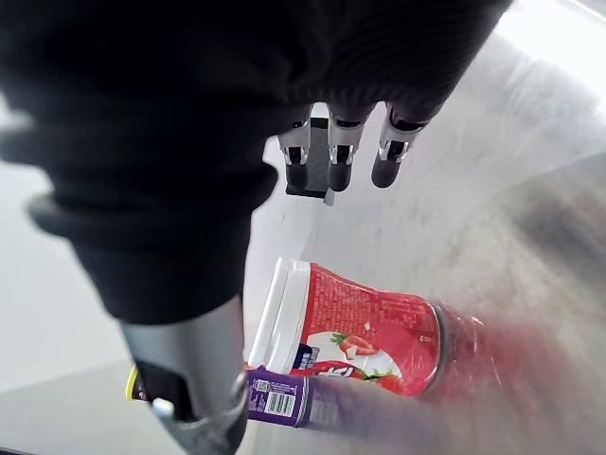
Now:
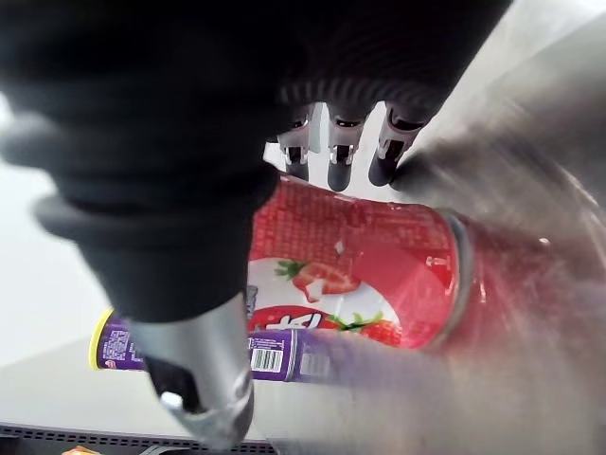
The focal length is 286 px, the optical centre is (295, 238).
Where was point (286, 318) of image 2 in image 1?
[332, 368]
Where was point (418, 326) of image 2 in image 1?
[414, 380]
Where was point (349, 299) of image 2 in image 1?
[372, 359]
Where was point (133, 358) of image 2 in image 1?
hidden
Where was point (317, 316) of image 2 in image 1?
[351, 368]
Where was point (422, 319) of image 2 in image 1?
[417, 376]
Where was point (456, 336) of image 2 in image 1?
[439, 389]
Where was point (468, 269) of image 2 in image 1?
[446, 345]
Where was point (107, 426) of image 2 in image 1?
out of view
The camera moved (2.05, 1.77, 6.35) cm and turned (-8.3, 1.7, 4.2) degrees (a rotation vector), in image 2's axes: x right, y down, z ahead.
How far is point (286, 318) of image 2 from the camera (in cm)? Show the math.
Match in image 1: (332, 368)
Lens distortion: small
Corrected for the turn = (332, 368) rotated by (8.3, -1.7, -4.2) degrees = (329, 318)
Disparity in x = 329 - 286 = 43 px
Pixels from centre = 329 - 295 = 34 px
Depth = (focal length × move right - pixels from centre × move ahead) / disparity = (286 × 2.05 - 34 × 6.35) / 43 = (586.3 - 215.9) / 43 = 370.4 / 43 = 8.6 cm
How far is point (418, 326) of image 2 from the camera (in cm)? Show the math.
Match in image 1: (414, 380)
Lens distortion: small
Corrected for the turn = (414, 380) rotated by (8.3, -1.7, -4.2) degrees = (406, 322)
Disparity in x = 406 - 418 = -12 px
Pixels from centre = 406 - 295 = 111 px
Depth = (focal length × move right - pixels from centre × move ahead) / disparity = (286 × 2.05 - 111 × 6.35) / (-12) = (586.3 - 704.85) / (-12) = -118.55 / (-12) = 9.9 cm
